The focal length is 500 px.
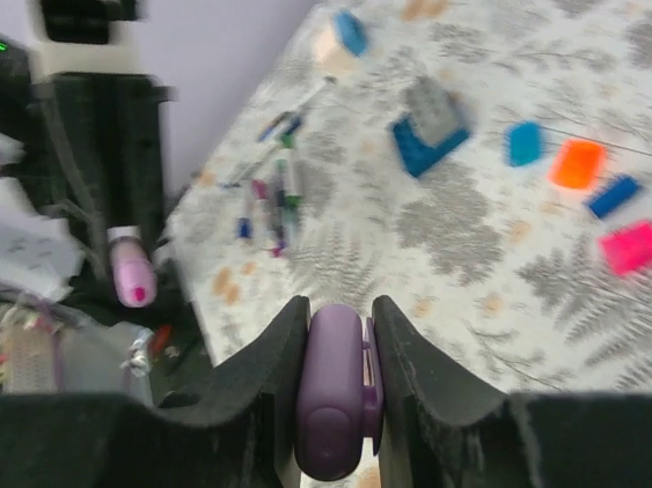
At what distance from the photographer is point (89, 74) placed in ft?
1.004

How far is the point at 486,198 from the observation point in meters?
0.396

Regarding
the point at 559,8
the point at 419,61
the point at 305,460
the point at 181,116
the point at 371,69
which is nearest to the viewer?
the point at 305,460

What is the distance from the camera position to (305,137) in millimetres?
637

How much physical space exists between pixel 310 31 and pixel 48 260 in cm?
47.9

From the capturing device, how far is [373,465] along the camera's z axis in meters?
0.375

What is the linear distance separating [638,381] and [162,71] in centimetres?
80.2

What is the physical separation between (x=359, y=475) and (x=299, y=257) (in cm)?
23.8

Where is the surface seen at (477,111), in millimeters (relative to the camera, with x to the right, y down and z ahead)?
(135, -118, 440)

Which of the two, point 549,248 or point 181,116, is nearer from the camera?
point 549,248

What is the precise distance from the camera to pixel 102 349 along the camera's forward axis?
33.27 inches

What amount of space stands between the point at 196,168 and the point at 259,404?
2.987 ft

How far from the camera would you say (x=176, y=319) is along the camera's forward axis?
678mm

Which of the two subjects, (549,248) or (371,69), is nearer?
(549,248)

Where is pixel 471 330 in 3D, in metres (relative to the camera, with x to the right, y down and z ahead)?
(0.106, 0.063, 0.360)

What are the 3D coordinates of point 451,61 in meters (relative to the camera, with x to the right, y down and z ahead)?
(0.125, -0.182, 0.493)

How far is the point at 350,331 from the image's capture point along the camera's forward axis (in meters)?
0.122

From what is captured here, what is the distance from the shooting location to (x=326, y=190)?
1.842ft

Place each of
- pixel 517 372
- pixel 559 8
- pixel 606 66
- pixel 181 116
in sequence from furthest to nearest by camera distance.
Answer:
pixel 181 116, pixel 559 8, pixel 606 66, pixel 517 372

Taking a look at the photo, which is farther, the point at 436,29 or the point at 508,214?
the point at 436,29

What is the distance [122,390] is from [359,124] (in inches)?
19.92

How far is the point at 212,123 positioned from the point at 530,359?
2.433 ft

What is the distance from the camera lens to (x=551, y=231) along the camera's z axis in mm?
344
